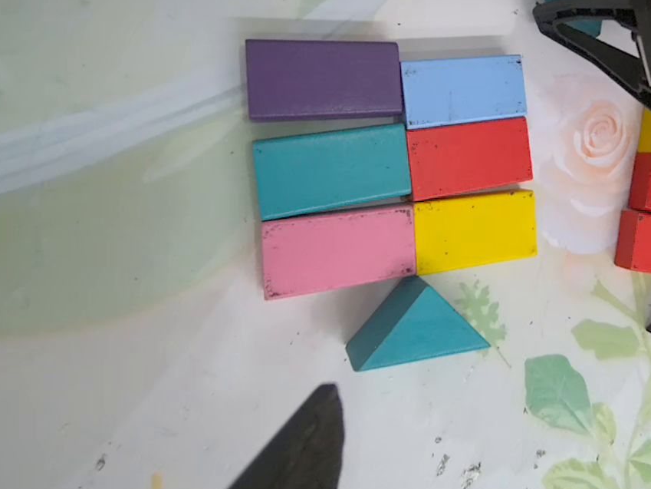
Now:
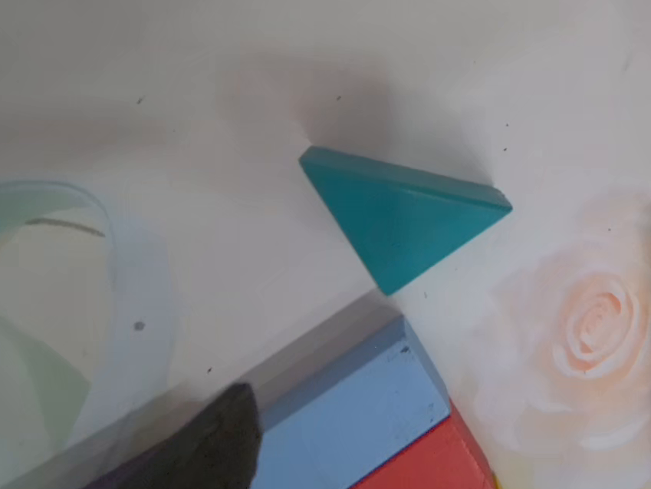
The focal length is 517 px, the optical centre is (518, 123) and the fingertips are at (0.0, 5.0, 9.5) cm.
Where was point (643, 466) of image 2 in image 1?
[599, 240]
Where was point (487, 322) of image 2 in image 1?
[547, 92]
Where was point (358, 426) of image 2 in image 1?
[479, 89]
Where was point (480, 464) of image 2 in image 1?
[528, 159]
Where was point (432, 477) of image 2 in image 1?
[503, 147]
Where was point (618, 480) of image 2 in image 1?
[583, 240]
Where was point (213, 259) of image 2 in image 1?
out of view
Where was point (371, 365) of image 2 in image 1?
[497, 59]
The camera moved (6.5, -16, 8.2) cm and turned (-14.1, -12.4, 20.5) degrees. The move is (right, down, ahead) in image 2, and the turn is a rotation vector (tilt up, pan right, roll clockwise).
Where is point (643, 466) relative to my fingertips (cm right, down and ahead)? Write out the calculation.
In image 1: (599, 240)
Lens distortion: small
With the camera's turn undone = (599, 240) rotated by (14.1, 12.4, -20.5) degrees = (731, 58)
Shift in y = 58 - 466 = -408 px
Pixels from centre = 58 - 123 = -65 px
Depth = (focal length * move down - pixels from centre * move ahead) / shift = (517 * (-16) - (-65) * 8.2) / (-408) = (-8272 - (-533)) / (-408) = -7739 / (-408) = 19.0 cm
Right of the camera ~ 4.6 cm
Down from the camera ~ 11.8 cm
From the fingertips = (right, down, depth) - fingertips = (4.6, 11.8, 19.0) - (0.0, 5.0, 9.5) = (4.6, 6.8, 9.5) cm
If I closed now, would that point be between the fingertips? no
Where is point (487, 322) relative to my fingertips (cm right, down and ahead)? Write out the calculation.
In image 1: (547, 92)
Lens distortion: small
With the camera's turn undone = (547, 92) rotated by (14.1, 12.4, -20.5) degrees = (627, -72)
Shift in y = -72 - 322 = -394 px
Pixels from centre = -72 - 123 = -195 px
Depth = (focal length * move down - pixels from centre * move ahead) / shift = (517 * (-16) - (-195) * 8.2) / (-394) = (-8272 - (-1599)) / (-394) = -6673 / (-394) = 16.9 cm
Right of the camera ~ -1.0 cm
Down from the camera ~ 6.1 cm
From the fingertips = (right, down, depth) - fingertips = (-1.0, 6.1, 16.9) - (0.0, 5.0, 9.5) = (-1.0, 1.1, 7.4) cm
If I closed now, would that point be between the fingertips? no
